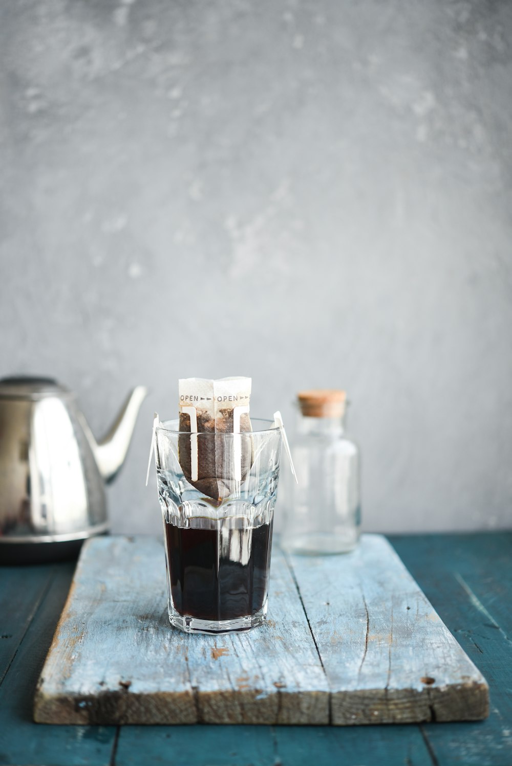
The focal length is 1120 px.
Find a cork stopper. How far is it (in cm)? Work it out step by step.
Position in the image: (322, 403)
Endpoints: (299, 402), (345, 403)
Span in pixels = sqrt((345 - 299)^2 + (403 - 402)^2) = 46 px
Physical span ≈ 4.0 cm
Depth = focal length * physical span / span in pixels = 1120 * 4.0 / 46 = 97.4 cm
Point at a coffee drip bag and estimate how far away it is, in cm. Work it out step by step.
Position in the image: (217, 421)
Endpoints: (213, 381), (217, 500)
Span in pixels = sqrt((217 - 213)^2 + (500 - 381)^2) = 119 px
Physical span ≈ 8.1 cm
Depth = focal length * physical span / span in pixels = 1120 * 8.1 / 119 = 76.2 cm
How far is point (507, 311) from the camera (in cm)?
114.4
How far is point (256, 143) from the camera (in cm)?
110.1
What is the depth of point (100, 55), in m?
1.086
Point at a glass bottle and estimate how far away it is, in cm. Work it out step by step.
Position in the image: (322, 478)
Endpoints: (319, 552), (324, 390)
Span in pixels = sqrt((324 - 319)^2 + (552 - 390)^2) = 162 px
Physical span ≈ 14.4 cm
Depth = focal length * physical span / span in pixels = 1120 * 14.4 / 162 = 99.6 cm
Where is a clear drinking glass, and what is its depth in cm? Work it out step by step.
Position in the image: (218, 525)
Endpoints: (215, 631), (221, 433)
Span in pixels = sqrt((221 - 215)^2 + (631 - 433)^2) = 198 px
Physical span ≈ 13.6 cm
Depth = focal length * physical span / span in pixels = 1120 * 13.6 / 198 = 76.9 cm
